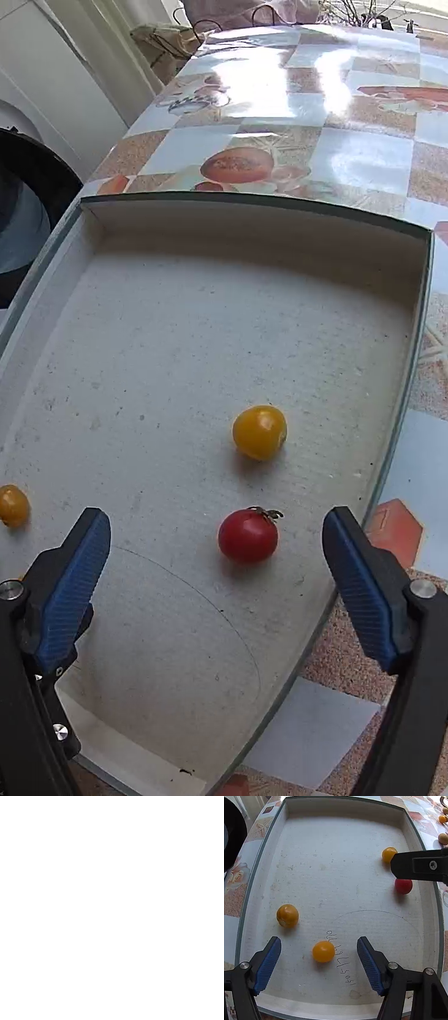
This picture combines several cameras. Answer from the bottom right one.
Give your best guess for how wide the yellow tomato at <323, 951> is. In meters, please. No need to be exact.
I'd say 0.02 m.
